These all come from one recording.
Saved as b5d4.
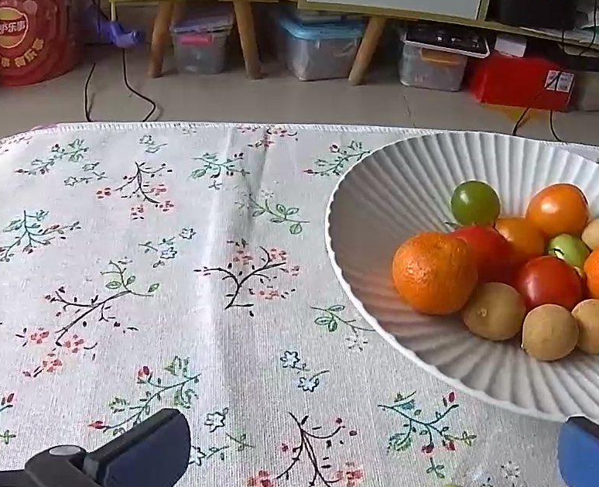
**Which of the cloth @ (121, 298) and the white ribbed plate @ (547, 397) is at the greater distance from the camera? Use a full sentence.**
Of the cloth @ (121, 298) and the white ribbed plate @ (547, 397), the one sitting further away is the cloth.

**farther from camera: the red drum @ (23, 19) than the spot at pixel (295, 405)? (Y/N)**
Y

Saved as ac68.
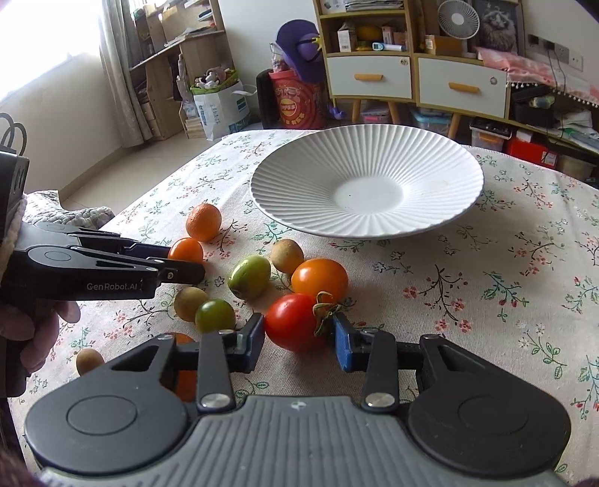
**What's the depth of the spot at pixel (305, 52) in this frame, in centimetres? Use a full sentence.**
From the viewpoint of this photo, the spot at pixel (305, 52) is 102.3 centimetres away.

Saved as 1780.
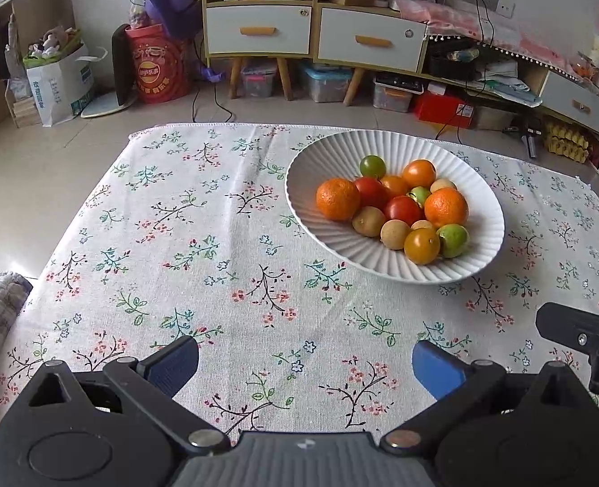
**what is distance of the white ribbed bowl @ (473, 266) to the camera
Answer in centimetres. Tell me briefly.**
The white ribbed bowl @ (473, 266) sits 23.6 centimetres from the camera.

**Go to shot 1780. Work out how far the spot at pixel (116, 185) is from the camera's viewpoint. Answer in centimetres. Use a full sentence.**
The spot at pixel (116, 185) lies at roughly 35.1 centimetres from the camera.

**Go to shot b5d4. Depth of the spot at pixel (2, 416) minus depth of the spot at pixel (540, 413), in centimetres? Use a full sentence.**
The range offset of the spot at pixel (2, 416) beyond the spot at pixel (540, 413) is 3.6 centimetres.

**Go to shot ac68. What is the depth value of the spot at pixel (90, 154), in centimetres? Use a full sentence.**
The distance from the camera to the spot at pixel (90, 154) is 168.3 centimetres.

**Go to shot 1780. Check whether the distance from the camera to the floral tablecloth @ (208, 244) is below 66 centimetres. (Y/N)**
Y

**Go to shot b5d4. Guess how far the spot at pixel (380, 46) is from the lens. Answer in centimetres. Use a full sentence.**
The depth at the spot at pixel (380, 46) is 121.2 centimetres.

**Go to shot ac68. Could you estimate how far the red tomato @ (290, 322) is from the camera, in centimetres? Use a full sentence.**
The red tomato @ (290, 322) has a depth from the camera of 14.3 centimetres.

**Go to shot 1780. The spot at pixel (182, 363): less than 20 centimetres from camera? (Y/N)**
Y

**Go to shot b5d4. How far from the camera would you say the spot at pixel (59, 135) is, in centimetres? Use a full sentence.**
Along the camera's viewing axis, the spot at pixel (59, 135) is 39.0 centimetres out.

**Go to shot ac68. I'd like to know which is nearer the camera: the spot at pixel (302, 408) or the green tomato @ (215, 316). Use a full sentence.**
Depth-wise, of the spot at pixel (302, 408) and the green tomato @ (215, 316), the nearer is the spot at pixel (302, 408).

